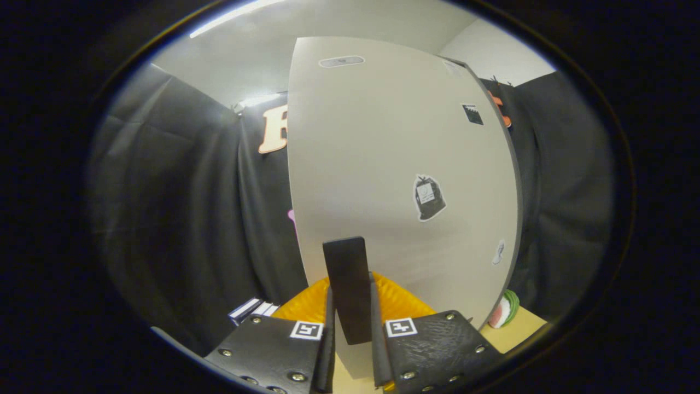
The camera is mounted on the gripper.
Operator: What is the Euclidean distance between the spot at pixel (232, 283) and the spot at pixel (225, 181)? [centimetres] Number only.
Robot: 55.4
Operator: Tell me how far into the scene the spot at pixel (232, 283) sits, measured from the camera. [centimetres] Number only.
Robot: 58.8
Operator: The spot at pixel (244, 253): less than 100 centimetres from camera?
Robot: Yes
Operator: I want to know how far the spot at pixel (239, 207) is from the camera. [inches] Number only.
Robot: 29.7
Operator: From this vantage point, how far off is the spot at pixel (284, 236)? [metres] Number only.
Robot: 0.758
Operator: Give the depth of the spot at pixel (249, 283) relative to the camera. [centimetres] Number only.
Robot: 67.5
